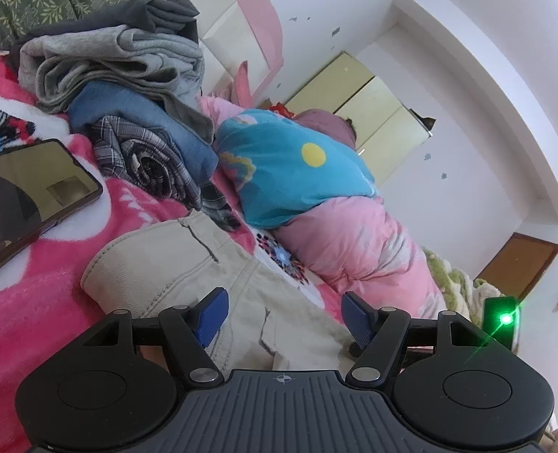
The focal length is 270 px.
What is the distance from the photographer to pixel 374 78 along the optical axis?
1.981m

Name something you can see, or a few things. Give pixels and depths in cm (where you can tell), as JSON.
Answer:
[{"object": "brown door", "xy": [522, 269]}, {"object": "yellow wardrobe", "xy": [368, 115], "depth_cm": 207.1}, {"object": "dark smartphone", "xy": [32, 196]}]

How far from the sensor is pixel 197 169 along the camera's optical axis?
31.7 cm

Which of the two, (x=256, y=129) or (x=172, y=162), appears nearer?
(x=172, y=162)

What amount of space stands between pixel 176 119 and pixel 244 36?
89.8 cm

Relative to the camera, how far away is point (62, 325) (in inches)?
3.84

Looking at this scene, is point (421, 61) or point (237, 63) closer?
point (237, 63)

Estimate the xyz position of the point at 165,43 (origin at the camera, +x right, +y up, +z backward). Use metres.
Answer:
(-0.126, 0.203, -0.235)

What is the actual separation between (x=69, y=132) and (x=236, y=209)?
33.1 cm

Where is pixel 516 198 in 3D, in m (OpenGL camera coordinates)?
(2.723, 0.344, -2.266)

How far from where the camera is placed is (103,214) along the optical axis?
185 millimetres

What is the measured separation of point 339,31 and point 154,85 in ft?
6.699

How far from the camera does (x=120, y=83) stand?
0.728 ft

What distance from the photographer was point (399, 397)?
0.051 meters

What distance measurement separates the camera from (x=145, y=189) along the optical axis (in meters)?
0.281

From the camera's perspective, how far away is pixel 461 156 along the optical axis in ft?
7.748

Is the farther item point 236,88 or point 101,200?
point 236,88

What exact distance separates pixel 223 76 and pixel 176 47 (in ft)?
2.816
